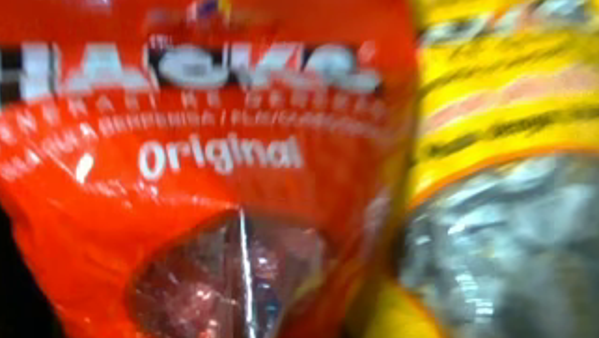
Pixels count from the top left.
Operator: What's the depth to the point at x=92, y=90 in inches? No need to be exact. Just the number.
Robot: 4
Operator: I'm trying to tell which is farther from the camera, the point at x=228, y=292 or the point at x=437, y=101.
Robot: point at x=437, y=101
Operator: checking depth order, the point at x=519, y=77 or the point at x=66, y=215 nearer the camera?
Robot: point at x=66, y=215
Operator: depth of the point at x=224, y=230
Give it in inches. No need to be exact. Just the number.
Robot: 4
